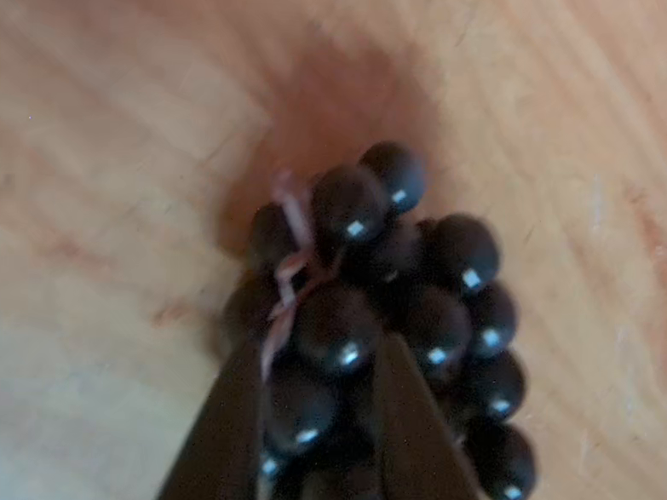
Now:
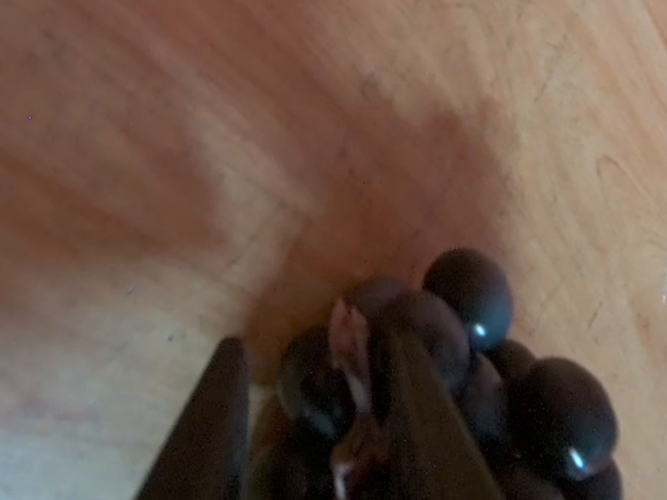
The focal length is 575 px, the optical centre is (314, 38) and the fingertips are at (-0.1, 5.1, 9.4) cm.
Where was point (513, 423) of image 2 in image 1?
[426, 261]
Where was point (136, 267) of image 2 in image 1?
[141, 151]
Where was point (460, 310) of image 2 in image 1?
[383, 178]
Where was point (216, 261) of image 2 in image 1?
[200, 153]
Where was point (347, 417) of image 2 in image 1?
[293, 247]
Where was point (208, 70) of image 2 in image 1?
[188, 8]
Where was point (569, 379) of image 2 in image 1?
[464, 223]
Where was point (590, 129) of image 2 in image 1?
[508, 73]
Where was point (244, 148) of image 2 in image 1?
[217, 68]
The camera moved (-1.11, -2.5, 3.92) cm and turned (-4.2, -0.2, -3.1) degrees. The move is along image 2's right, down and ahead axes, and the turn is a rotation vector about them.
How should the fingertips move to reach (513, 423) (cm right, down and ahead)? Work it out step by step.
In image 1: (426, 261)
Lens distortion: small
Without the rotation = (426, 261) rotated by (4.2, 0.2, 3.1) degrees = (414, 219)
Shift in y = 219 - 423 = -204 px
Pixels from centre = 219 - 38 = 181 px
Depth = (focal length * move down - pixels from centre * move ahead) / shift = (575 * (-2.5) - 181 * 3.92) / (-204) = (-1437.5 - 709.52) / (-204) = -2147.02 / (-204) = 10.5 cm
Right of the camera ≈ 3.6 cm
Down from the camera ≈ 6.6 cm
Offset = (right, down, depth) - fingertips = (3.6, 6.6, 10.5) - (-0.1, 5.1, 9.4) = (3.7, 1.5, 1.1) cm
Between the fingers? no
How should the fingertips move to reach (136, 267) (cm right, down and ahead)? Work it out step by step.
In image 1: (141, 151)
Lens distortion: small
Without the rotation = (141, 151) rotated by (4.2, 0.2, 3.1) degrees = (140, 98)
Shift in y = 98 - 267 = -169 px
Pixels from centre = 98 - 38 = 60 px
Depth = (focal length * move down - pixels from centre * move ahead) / shift = (575 * (-2.5) - 60 * 3.92) / (-169) = (-1437.5 - 235.2) / (-169) = -1672.7 / (-169) = 9.9 cm
Right of the camera ≈ -3.1 cm
Down from the camera ≈ 3.7 cm
Offset = (right, down, depth) - fingertips = (-3.1, 3.7, 9.9) - (-0.1, 5.1, 9.4) = (-3.0, -1.4, 0.5) cm
Between the fingers? maybe
